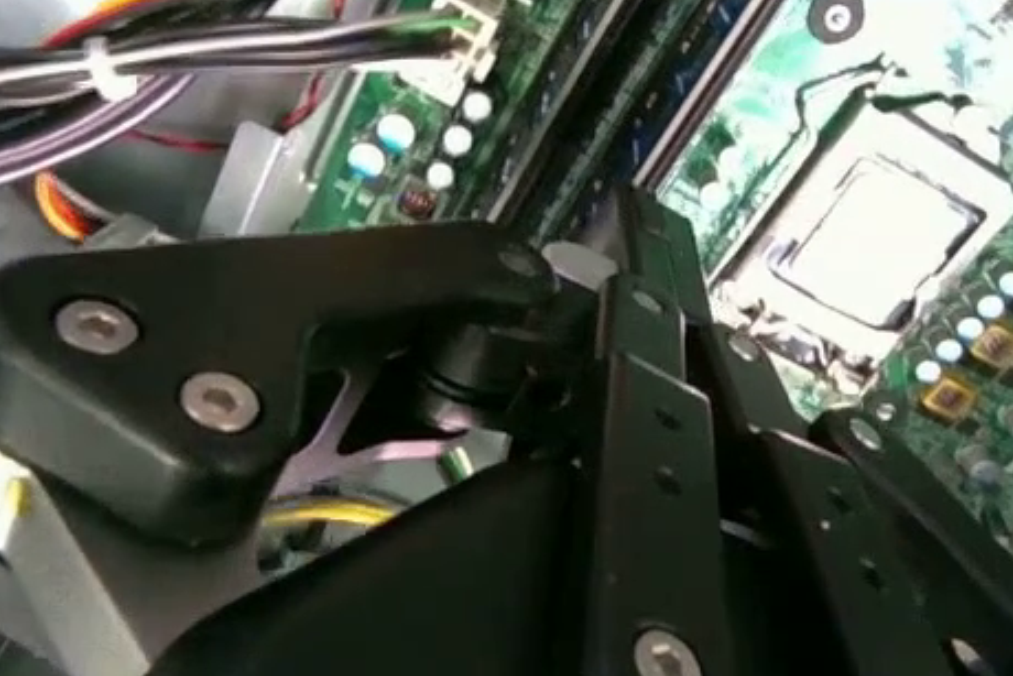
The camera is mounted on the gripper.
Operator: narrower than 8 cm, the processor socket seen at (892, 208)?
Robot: Yes
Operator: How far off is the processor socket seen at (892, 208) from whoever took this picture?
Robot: Roughly 19.6 cm
